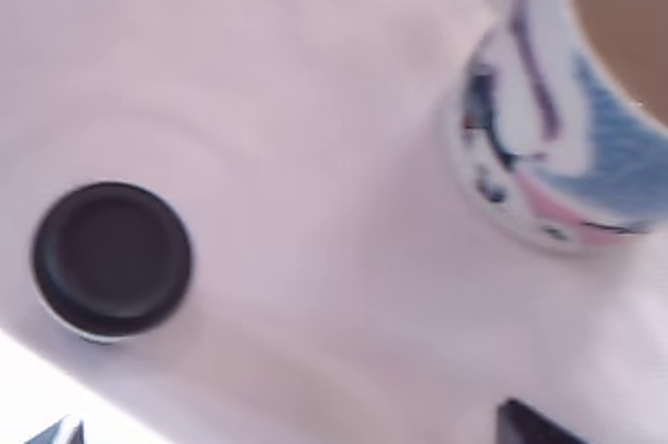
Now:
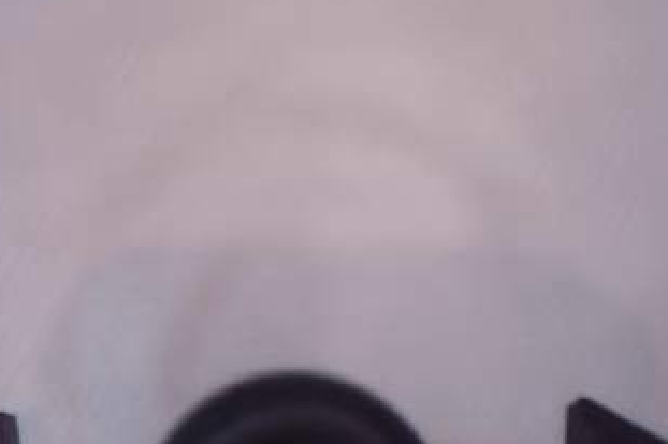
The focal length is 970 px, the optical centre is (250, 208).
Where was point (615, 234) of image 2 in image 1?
[292, 194]
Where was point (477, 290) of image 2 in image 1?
[217, 215]
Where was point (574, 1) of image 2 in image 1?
[272, 75]
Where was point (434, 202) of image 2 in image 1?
[194, 167]
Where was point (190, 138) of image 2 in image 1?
[60, 120]
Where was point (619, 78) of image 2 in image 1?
[295, 115]
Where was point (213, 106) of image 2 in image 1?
[74, 105]
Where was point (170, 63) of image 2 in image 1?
[52, 81]
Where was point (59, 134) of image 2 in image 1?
out of view
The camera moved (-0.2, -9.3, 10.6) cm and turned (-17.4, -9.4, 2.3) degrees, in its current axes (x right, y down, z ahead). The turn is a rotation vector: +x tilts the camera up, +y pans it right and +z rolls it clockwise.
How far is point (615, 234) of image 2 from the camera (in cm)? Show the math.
Same point in image 1: (292, 194)
Lens distortion: small
Without the rotation = (292, 194) rotated by (17.4, 9.4, -2.3) degrees = (455, -121)
Shift in y = -121 - 234 = -355 px
Pixels from centre = -121 - 208 = -329 px
Depth = (focal length * move down - pixels from centre * move ahead) / shift = (970 * (-9.3) - (-329) * 10.6) / (-355) = (-9021 - (-3487.4)) / (-355) = -5533.6 / (-355) = 15.6 cm
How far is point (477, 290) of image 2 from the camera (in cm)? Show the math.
Same point in image 1: (217, 215)
Lens distortion: small
Without the rotation = (217, 215) rotated by (17.4, 9.4, -2.3) degrees = (374, -92)
Shift in y = -92 - 290 = -382 px
Pixels from centre = -92 - 208 = -300 px
Depth = (focal length * move down - pixels from centre * move ahead) / shift = (970 * (-9.3) - (-300) * 10.6) / (-382) = (-9021 - (-3180)) / (-382) = -5841 / (-382) = 15.3 cm
